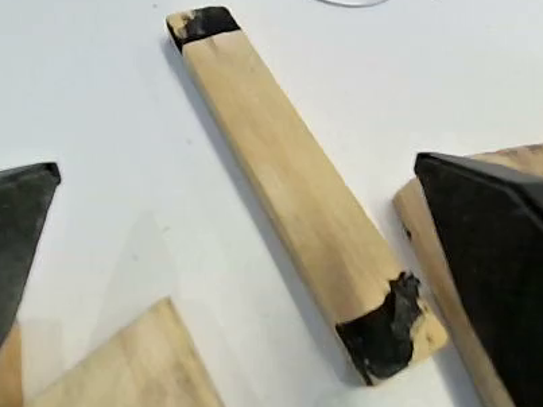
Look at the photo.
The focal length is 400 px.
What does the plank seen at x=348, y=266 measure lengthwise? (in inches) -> It's 6.2 in long.
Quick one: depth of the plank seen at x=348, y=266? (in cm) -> 12.6 cm from the camera.
